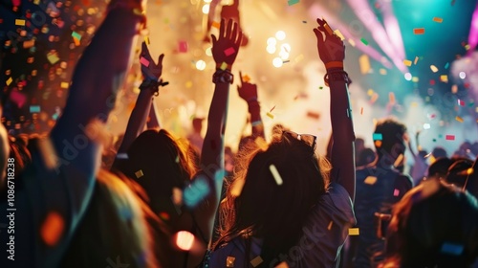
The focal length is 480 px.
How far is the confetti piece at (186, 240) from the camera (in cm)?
197.0
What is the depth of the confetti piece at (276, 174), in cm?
185.1
